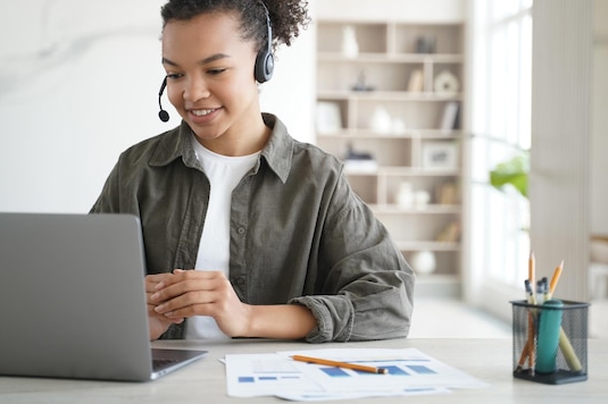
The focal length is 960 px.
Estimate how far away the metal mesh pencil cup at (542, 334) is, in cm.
133.2
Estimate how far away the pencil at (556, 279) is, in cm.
140.8
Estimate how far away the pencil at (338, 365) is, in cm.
136.9
